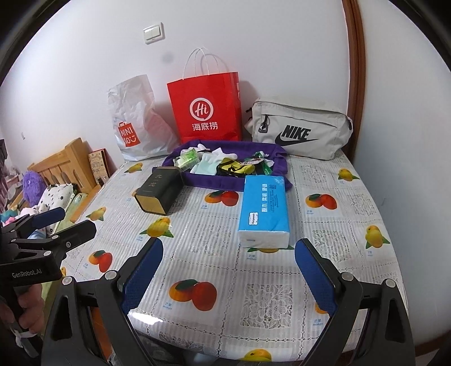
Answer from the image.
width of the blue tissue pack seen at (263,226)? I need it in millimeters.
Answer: 85 mm
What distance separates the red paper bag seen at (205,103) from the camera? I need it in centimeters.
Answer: 52.4 cm
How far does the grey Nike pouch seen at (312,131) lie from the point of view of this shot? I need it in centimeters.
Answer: 48.7 cm
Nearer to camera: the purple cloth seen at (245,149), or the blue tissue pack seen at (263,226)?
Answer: the blue tissue pack
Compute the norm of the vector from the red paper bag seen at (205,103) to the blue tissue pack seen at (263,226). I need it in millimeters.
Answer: 450 mm
